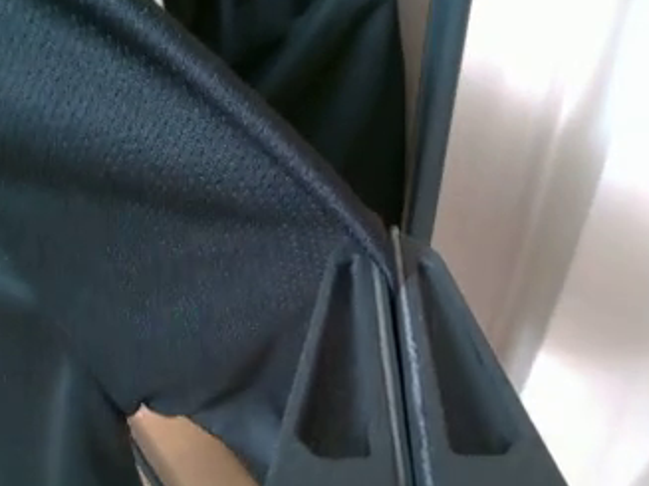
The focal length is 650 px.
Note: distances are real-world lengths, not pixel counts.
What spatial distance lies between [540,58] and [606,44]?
54mm

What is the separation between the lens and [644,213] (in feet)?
1.61

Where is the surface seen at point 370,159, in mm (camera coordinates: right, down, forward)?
(45, -83, 642)

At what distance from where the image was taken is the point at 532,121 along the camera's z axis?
528mm

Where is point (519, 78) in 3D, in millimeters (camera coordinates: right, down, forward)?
(156, -132, 518)

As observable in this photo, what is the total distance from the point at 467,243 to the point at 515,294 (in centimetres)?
7.1

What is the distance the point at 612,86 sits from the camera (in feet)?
1.51

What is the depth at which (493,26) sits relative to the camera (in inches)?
20.22

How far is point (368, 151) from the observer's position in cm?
63.5

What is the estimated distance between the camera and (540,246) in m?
0.59

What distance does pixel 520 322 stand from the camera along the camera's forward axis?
0.65 metres

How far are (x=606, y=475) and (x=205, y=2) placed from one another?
0.63 m

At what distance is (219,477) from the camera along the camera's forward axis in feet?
3.81

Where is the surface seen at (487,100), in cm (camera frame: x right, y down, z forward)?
(13.9, -12.2, 55.2)

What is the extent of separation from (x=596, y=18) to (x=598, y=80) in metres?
0.04

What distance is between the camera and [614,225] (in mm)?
511
